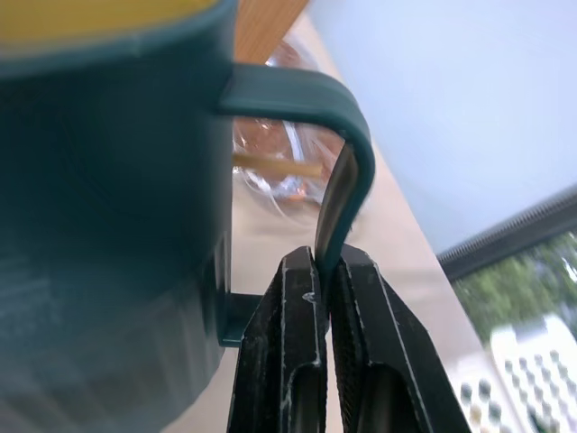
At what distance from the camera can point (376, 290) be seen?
0.234 feet

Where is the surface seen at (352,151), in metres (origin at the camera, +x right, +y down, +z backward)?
(0.012, -0.012, -0.064)

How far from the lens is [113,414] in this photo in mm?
95

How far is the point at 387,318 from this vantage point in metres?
0.066

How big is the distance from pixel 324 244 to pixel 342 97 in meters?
0.032

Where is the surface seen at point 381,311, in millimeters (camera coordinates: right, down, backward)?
(19, 18, -67)

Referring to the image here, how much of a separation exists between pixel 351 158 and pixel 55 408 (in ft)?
0.290

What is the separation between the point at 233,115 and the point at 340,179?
0.025 meters

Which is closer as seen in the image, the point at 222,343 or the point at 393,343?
the point at 393,343

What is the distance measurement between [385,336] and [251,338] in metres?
0.024

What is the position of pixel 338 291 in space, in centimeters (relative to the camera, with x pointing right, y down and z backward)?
(1.2, 1.6, -7.6)

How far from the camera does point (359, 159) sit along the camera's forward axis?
6.4cm

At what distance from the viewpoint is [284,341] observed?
0.061 metres

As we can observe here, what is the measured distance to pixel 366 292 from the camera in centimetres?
7.1

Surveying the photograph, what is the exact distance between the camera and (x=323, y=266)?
0.266 ft

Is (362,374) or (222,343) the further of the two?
(222,343)

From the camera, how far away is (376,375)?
0.196 feet

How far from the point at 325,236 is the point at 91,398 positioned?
69 mm

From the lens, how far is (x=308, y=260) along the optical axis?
0.080 metres

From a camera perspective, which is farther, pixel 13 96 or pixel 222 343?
pixel 222 343
